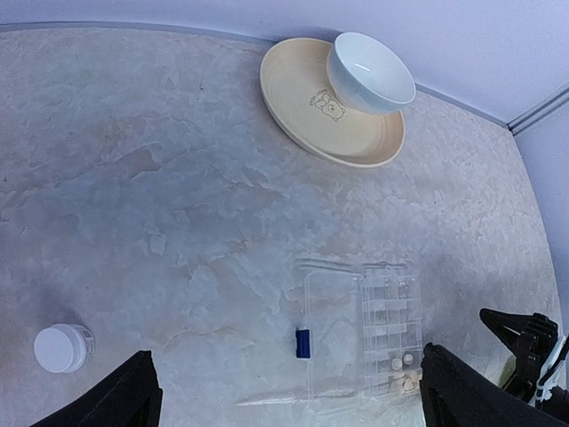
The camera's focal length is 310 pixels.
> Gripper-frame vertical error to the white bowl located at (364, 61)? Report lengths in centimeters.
Up: 10.3 centimeters
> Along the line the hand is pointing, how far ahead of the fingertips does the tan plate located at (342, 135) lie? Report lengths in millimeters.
About 305 millimeters
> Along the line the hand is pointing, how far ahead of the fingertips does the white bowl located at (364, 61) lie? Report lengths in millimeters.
About 361 millimeters
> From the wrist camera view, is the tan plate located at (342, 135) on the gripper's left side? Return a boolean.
False
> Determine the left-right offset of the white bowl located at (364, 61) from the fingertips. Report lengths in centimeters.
Right: 10.6 centimeters
